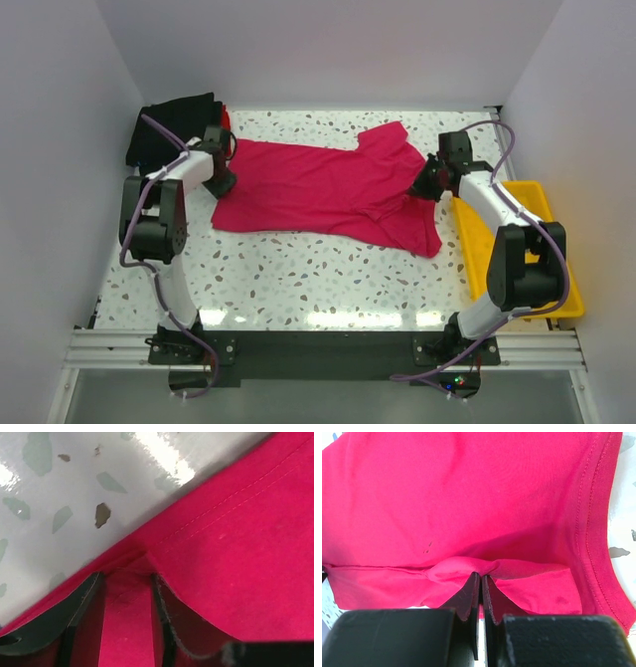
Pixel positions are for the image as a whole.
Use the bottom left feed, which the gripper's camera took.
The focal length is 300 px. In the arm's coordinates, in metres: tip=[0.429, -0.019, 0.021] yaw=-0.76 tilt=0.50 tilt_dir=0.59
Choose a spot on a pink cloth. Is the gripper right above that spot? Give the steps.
Pink cloth: at (277, 543)
Where the gripper would land: (125, 574)
Offset right in the image ≈ 0.080 m
Offset up in the image ≈ 0.013 m
Image right, in the arm's axes = (cos(yaw), sin(yaw)) = (cos(-0.76), sin(-0.76)) = (0.725, -0.689)
Image up, in the arm's axes = (-sin(yaw), cos(yaw)) = (0.689, 0.725)
Move = offset right × image right + offset up × image up = 0.080 × (0.725, -0.689) + 0.013 × (0.689, 0.725) = (0.067, -0.046) m
Target = tip + move = (0.429, -0.019) + (0.067, -0.046) = (0.496, -0.065) m
Distance to move = √(0.067² + (-0.046)²) = 0.081 m
Lined up (within 0.02 m)? 0.081 ≥ 0.02, so no
